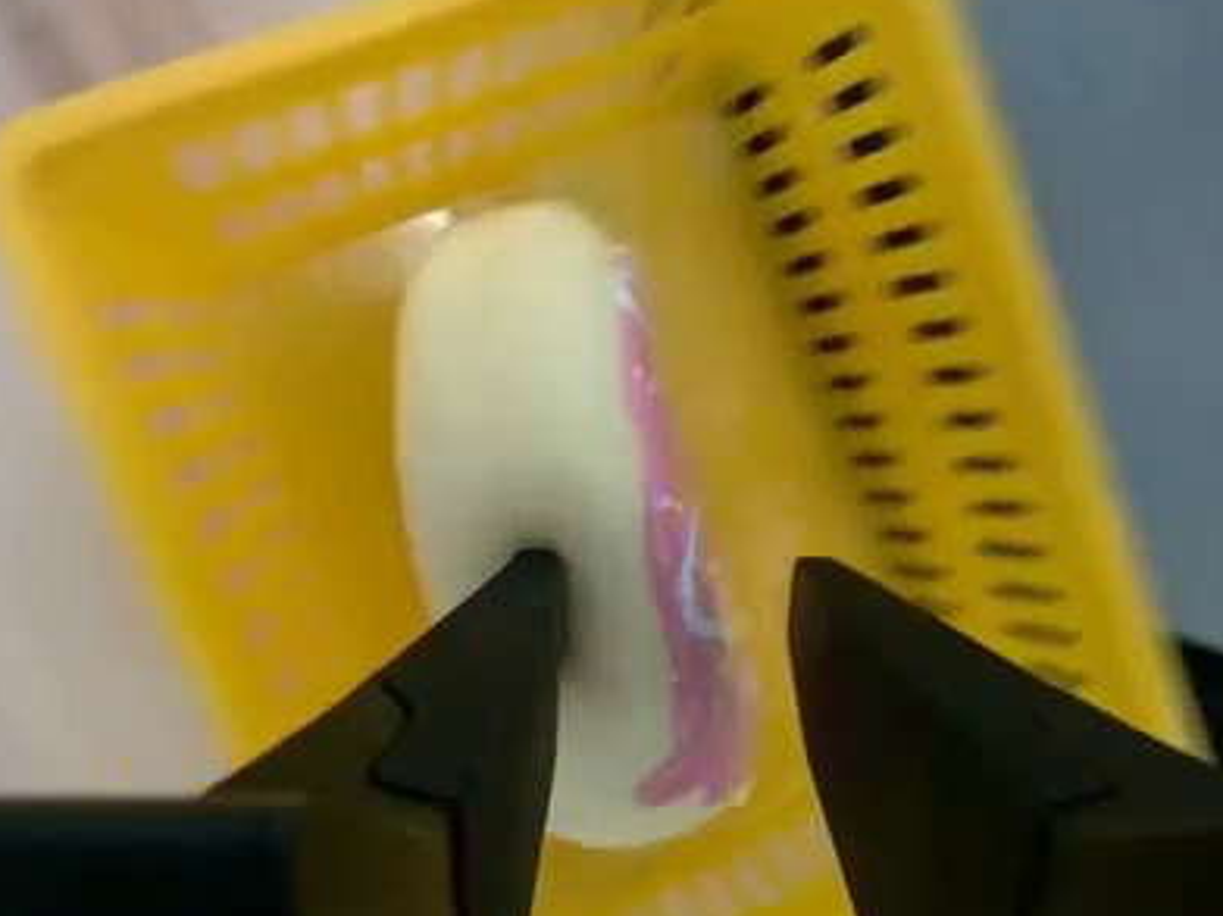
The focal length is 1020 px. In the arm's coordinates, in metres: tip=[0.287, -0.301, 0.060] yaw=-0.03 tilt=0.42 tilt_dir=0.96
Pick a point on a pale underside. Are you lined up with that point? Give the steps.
Pale underside: at (517, 495)
Going straight down, the gripper lands at: (676, 596)
Gap right in the image: about -0.016 m
Gap up in the image: about 0.011 m
Image right, in the arm's axes = (cos(yaw), sin(yaw)) = (cos(-0.03), sin(-0.03)) = (1.000, -0.030)
Image up, in the arm's axes = (-sin(yaw), cos(yaw)) = (0.030, 1.000)
Move = gap right * image right + gap up * image up = -0.016 * (1.000, -0.030) + 0.011 * (0.030, 1.000) = (-0.016, 0.011) m
Goal = tip + move = (0.287, -0.301) + (-0.016, 0.011) = (0.271, -0.290) m
Distance to move = sqrt((-0.016)^2 + 0.011^2) = 0.019 m
Lined up (within 0.02 m)? 0.019 < 0.02, so yes
